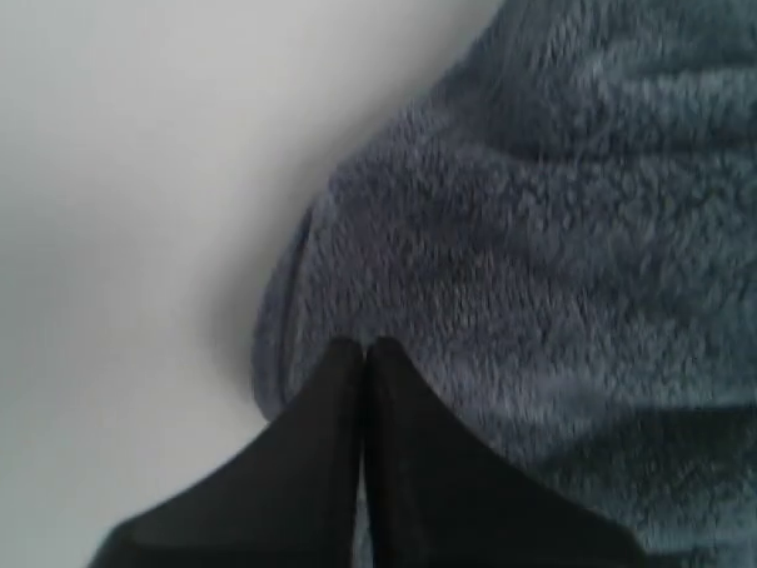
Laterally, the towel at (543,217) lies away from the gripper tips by 4 cm to the right.
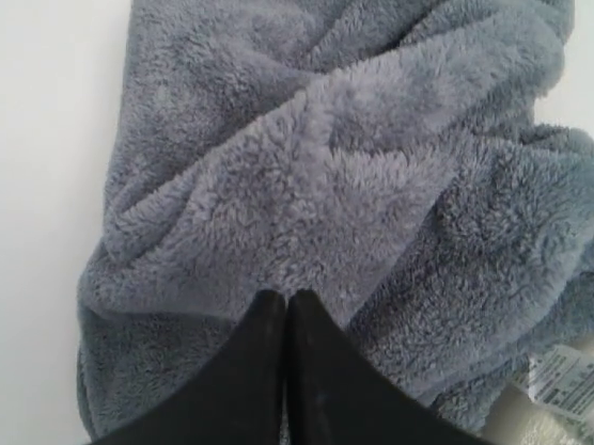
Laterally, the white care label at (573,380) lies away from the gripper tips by 11 cm to the right.
